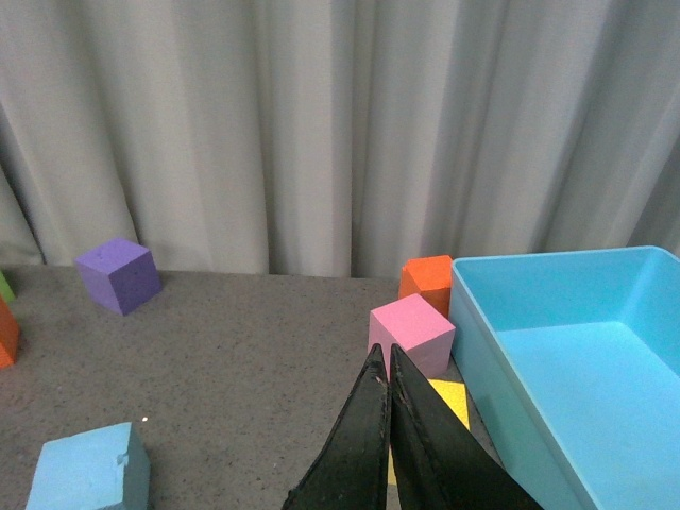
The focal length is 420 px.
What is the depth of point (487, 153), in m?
0.529
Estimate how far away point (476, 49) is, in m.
0.458
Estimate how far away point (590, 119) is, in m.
0.503
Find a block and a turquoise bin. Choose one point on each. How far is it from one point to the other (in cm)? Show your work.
Block: at (96, 470), depth: about 27.2 cm
Turquoise bin: at (567, 342), depth: about 46.0 cm
Gap across the image: about 41.0 cm
Depth gap = 46.0 - 27.2 = 18.8 cm
Total distance = sqrt(gap across the image^2 + depth gap^2) = sqrt(41.0^2 + 18.8^2) = 45.1 cm
